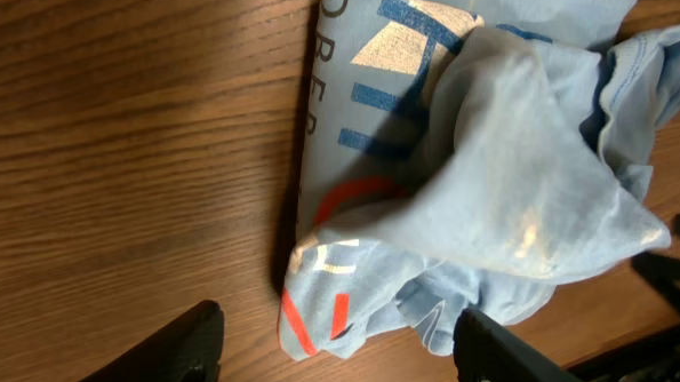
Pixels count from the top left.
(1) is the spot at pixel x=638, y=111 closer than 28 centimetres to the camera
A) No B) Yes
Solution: B
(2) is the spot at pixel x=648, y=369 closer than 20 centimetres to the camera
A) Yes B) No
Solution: B
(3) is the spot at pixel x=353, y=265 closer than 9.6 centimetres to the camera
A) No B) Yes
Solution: A
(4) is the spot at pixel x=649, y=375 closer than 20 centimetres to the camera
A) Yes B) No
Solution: B
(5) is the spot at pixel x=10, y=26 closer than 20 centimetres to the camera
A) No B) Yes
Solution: B
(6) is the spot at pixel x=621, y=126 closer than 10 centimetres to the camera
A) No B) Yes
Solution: A
